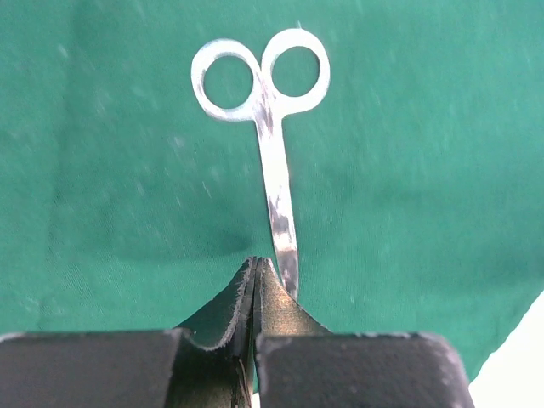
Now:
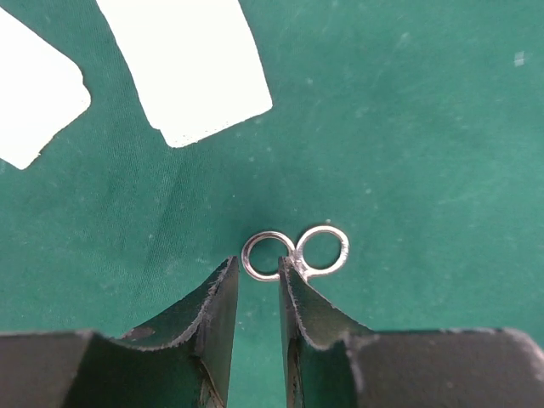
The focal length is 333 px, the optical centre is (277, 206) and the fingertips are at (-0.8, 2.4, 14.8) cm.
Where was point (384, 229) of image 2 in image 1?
[371, 39]
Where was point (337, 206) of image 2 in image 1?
[308, 4]
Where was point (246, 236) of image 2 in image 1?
[196, 45]
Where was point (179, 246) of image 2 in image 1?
[108, 70]
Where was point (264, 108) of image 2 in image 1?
out of view
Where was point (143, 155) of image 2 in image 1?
out of view
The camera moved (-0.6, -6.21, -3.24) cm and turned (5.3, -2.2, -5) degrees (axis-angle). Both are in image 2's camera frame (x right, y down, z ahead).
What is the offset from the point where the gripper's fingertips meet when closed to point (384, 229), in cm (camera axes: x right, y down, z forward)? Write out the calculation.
Same point in image 1: (371, 39)
Lens distortion: small
With the camera's turn undone = (371, 39) rotated by (-5.3, 2.2, 5) degrees = (393, 83)
Parallax in y = 83 - 229 = -146 px
Pixels from centre = 83 - 206 = -123 px
Depth = (focal length * move down - pixels from centre * move ahead) / parallax = (333 * (-6.21) - (-123) * (-3.24)) / (-146) = (-2067.93 - 398.52) / (-146) = -2466.45 / (-146) = 16.9 cm
Right of the camera = (x - centre x) * depth / focal length = (384 - 277) * 16.9 / 333 = 5.4 cm
Down from the camera = (y - centre y) * depth / focal length = (229 - 206) * 16.9 / 333 = 1.2 cm
Offset = (right, down, depth) - fingertips = (5.4, 1.2, 16.9) - (-0.8, 2.4, 14.8) = (6.2, -1.2, 2.1) cm
Between the fingers? no
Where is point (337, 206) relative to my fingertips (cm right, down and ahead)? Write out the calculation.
Same point in image 1: (308, 4)
Lens distortion: small
With the camera's turn undone = (308, 4) rotated by (-5.3, 2.2, 5) degrees = (335, 47)
Parallax in y = 47 - 206 = -159 px
Pixels from centre = 47 - 206 = -159 px
Depth = (focal length * move down - pixels from centre * move ahead) / parallax = (333 * (-6.21) - (-159) * (-3.24)) / (-159) = (-2067.93 - 515.16) / (-159) = -2583.09 / (-159) = 16.2 cm
Right of the camera = (x - centre x) * depth / focal length = (337 - 277) * 16.2 / 333 = 2.9 cm
Down from the camera = (y - centre y) * depth / focal length = (206 - 206) * 16.2 / 333 = 0.0 cm
Offset = (right, down, depth) - fingertips = (2.9, 0.0, 16.2) - (-0.8, 2.4, 14.8) = (3.7, -2.4, 1.4) cm
Between the fingers? no
